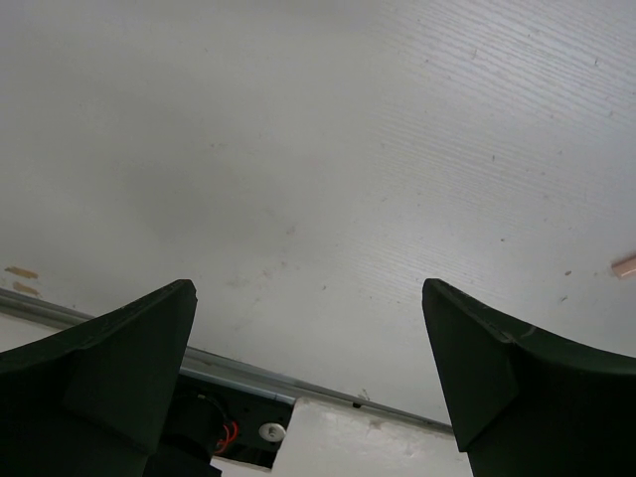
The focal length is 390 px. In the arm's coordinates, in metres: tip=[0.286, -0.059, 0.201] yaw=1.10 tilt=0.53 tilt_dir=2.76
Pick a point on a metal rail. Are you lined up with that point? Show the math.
Metal rail: at (202, 365)
Where the gripper would land: (325, 182)
Error right in the picture ≈ -0.133 m
Error up in the picture ≈ -0.199 m
Picture right, in the arm's axes = (cos(yaw), sin(yaw)) = (cos(1.10), sin(1.10)) = (0.454, 0.891)
Picture up, in the arm's axes = (-sin(yaw), cos(yaw)) = (-0.891, 0.454)
Move = error right × picture right + error up × picture up = -0.133 × (0.454, 0.891) + (-0.199) × (-0.891, 0.454) = (0.117, -0.209) m
Target = tip + move = (0.286, -0.059) + (0.117, -0.209) = (0.403, -0.268) m
Distance to move = √(0.117² + (-0.209)²) = 0.240 m
Lined up (within 0.02 m)? 0.240 ≥ 0.02, so no
